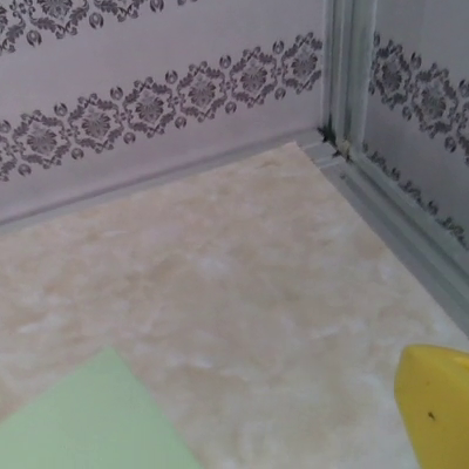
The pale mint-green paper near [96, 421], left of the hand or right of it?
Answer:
Left for the pale mint-green paper near [96, 421].
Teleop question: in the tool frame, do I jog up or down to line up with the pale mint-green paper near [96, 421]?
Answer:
Shift down.
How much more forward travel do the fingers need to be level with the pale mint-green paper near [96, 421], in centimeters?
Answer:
Still 14.5 cm.
